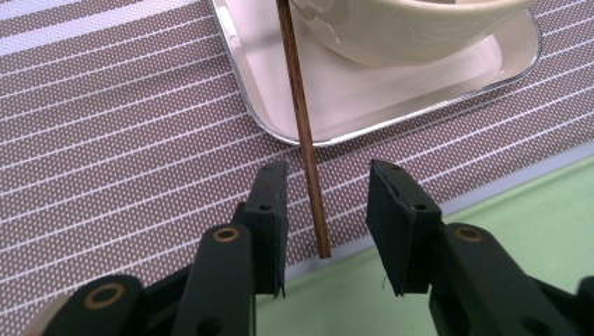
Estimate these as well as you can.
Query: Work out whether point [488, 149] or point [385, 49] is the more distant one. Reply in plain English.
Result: Of point [488, 149] and point [385, 49], the one with the larger depth is point [488, 149].
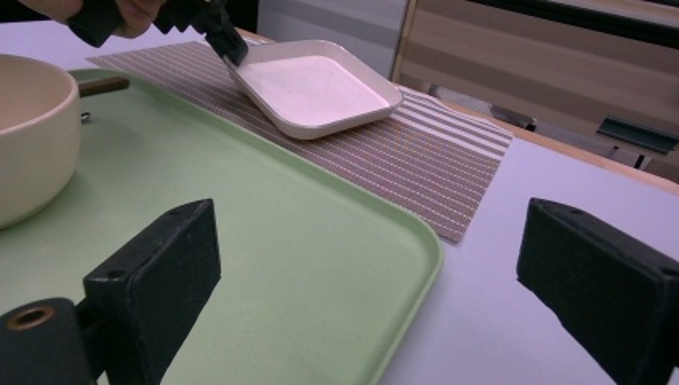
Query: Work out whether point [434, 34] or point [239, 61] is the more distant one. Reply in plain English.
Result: Of point [434, 34] and point [239, 61], the one with the larger depth is point [434, 34].
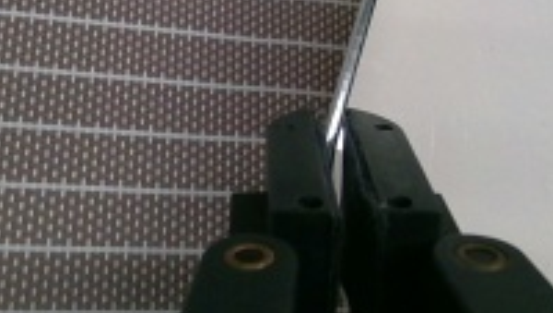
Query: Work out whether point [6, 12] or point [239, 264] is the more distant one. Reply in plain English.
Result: Of point [6, 12] and point [239, 264], the one with the larger depth is point [6, 12].
